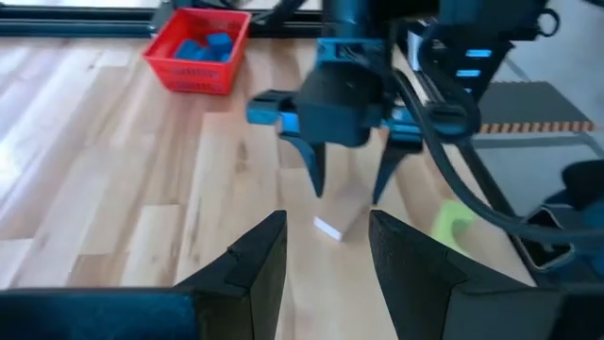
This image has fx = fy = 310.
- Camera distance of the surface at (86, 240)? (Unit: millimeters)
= 277
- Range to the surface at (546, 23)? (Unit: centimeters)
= 57.9
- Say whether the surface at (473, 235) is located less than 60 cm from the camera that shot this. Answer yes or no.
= Yes.
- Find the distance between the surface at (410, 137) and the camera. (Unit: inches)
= 9.5
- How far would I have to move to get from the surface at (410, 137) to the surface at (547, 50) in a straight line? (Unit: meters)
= 2.917
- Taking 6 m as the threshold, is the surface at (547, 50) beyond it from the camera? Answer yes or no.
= No.
